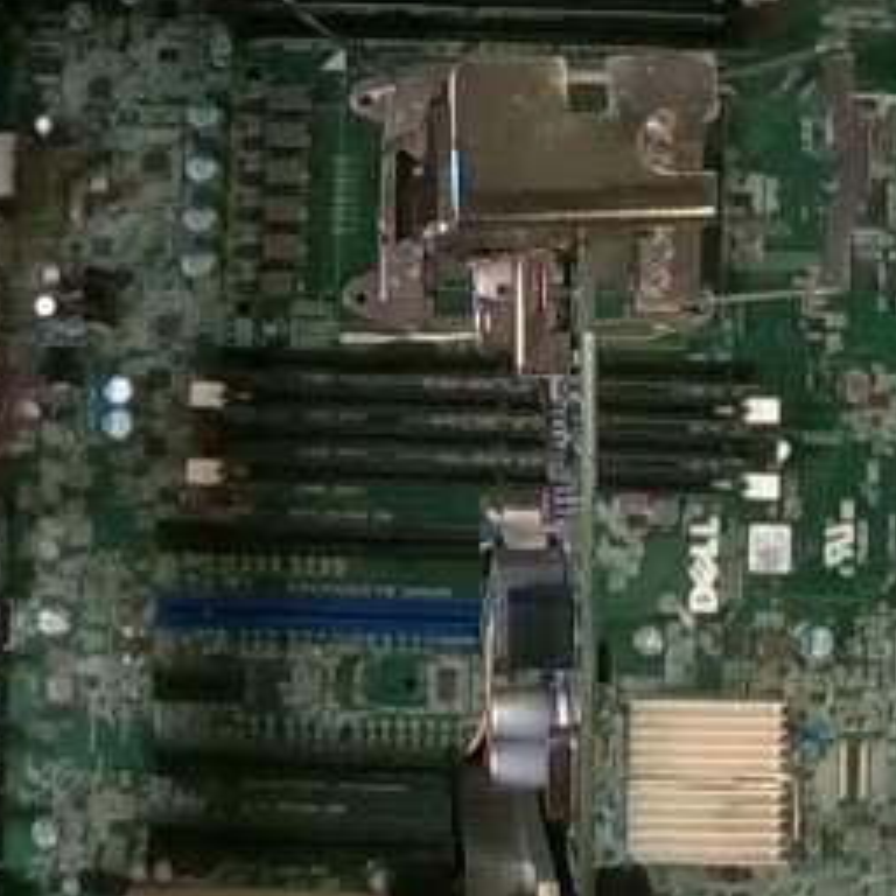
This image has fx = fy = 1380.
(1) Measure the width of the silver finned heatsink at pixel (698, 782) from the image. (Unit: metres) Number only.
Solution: 0.046
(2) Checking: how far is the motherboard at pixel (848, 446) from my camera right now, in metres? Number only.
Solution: 0.384
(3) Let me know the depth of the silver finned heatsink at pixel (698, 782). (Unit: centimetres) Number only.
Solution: 38.0
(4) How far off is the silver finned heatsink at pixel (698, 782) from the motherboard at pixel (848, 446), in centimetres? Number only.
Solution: 10.2
